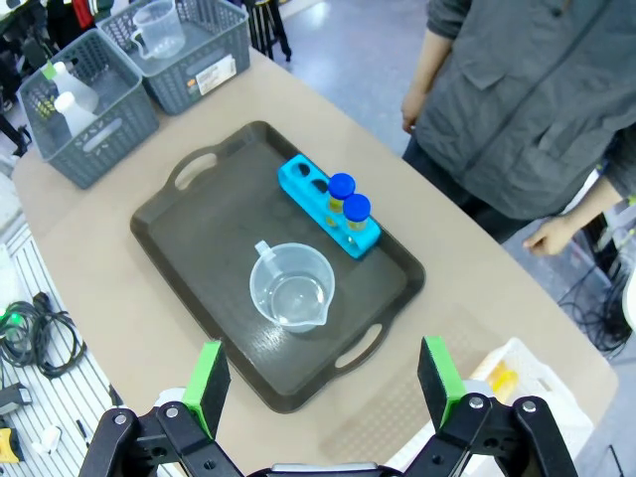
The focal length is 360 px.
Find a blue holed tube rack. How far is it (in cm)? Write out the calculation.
Position in the image: (303, 181)
Endpoints: (286, 161), (371, 247)
Size in the image = sqrt((371 - 286)^2 + (247 - 161)^2) = 121 px
Physical size ≈ 17.6 cm
Distance = focal length * physical size / size in the image = 360 * 17.6 / 121 = 52.4 cm
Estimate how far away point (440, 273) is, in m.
0.52
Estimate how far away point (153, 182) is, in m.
0.58
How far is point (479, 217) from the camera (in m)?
0.76
